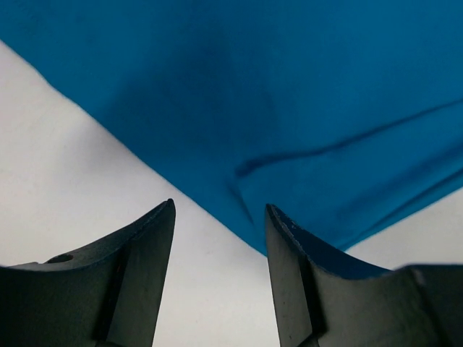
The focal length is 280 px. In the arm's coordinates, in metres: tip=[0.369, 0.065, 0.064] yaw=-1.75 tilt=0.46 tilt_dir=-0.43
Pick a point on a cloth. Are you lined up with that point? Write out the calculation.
Cloth: at (315, 108)
Where the gripper would land: (213, 169)
Offset right in the picture ≈ 0.068 m
Offset up in the picture ≈ 0.040 m
Picture right, in the arm's axes = (cos(yaw), sin(yaw)) = (cos(-1.75), sin(-1.75)) = (-0.178, -0.984)
Picture up, in the arm's axes = (-sin(yaw), cos(yaw)) = (0.984, -0.178)
Move = offset right × picture right + offset up × picture up = 0.068 × (-0.178, -0.984) + 0.040 × (0.984, -0.178) = (0.027, -0.074) m
New position = tip + move = (0.369, 0.065) + (0.027, -0.074) = (0.396, -0.009) m
Distance to move = √(0.027² + (-0.074)²) = 0.079 m
Lined up (within 0.02 m)? 0.079 ≥ 0.02, so no
